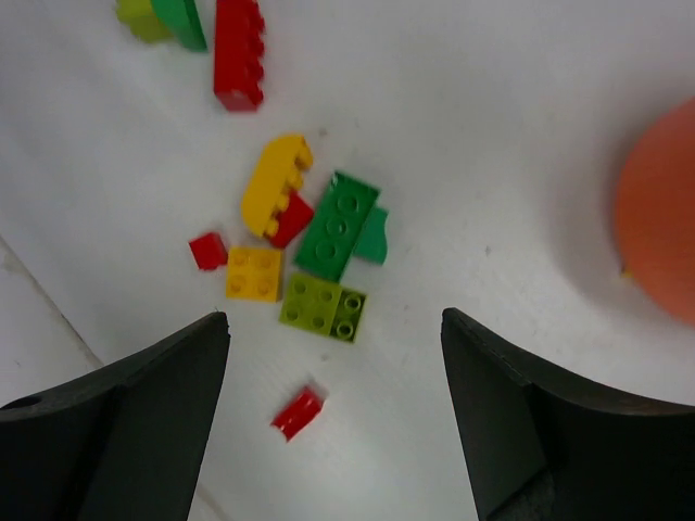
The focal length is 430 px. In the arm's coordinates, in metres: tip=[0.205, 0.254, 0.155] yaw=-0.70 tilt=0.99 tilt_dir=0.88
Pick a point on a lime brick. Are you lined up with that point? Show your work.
Lime brick: pixel (323, 307)
Going straight down, the gripper lands at: (342, 317)
Offset right in the image ≈ -0.012 m
Offset up in the image ≈ 0.006 m
Image right, in the arm's axes = (cos(yaw), sin(yaw)) = (cos(-0.70), sin(-0.70)) = (0.765, -0.644)
Image up, in the arm's axes = (-sin(yaw), cos(yaw)) = (0.644, 0.765)
Move = offset right × image right + offset up × image up = -0.012 × (0.765, -0.644) + 0.006 × (0.644, 0.765) = (-0.005, 0.012) m
New position = tip + move = (0.205, 0.254) + (-0.005, 0.012) = (0.200, 0.266) m
Length of the move = √((-0.005)² + 0.012²) = 0.013 m
Lined up (within 0.02 m)? 0.013 < 0.02, so yes
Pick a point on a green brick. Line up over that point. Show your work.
Green brick: pixel (338, 227)
Going straight down, the gripper lands at: (342, 317)
Offset right in the image ≈ -0.002 m
Offset up in the image ≈ 0.055 m
Image right, in the arm's axes = (cos(yaw), sin(yaw)) = (cos(-0.70), sin(-0.70)) = (0.765, -0.644)
Image up, in the arm's axes = (-sin(yaw), cos(yaw)) = (0.644, 0.765)
Move = offset right × image right + offset up × image up = -0.002 × (0.765, -0.644) + 0.055 × (0.644, 0.765) = (0.034, 0.043) m
New position = tip + move = (0.205, 0.254) + (0.034, 0.043) = (0.239, 0.297) m
Length of the move = √(0.034² + 0.043²) = 0.055 m
Lined up before moving (within 0.02 m)? 0.055 ≥ 0.02, so no
